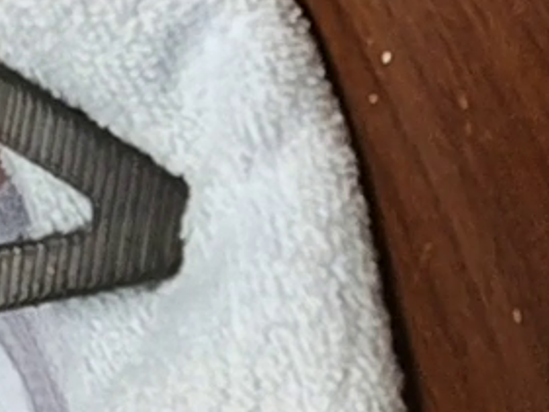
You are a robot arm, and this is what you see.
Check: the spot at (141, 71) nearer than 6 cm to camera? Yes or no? no
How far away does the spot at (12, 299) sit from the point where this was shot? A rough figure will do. approx. 9 cm
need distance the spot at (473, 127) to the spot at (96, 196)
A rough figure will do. approx. 5 cm
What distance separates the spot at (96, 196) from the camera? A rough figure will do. approx. 9 cm
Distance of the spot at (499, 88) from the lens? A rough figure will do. approx. 8 cm
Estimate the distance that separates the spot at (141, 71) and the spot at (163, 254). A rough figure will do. approx. 3 cm
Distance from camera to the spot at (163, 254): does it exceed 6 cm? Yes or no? yes
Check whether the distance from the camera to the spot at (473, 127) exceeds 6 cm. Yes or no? yes
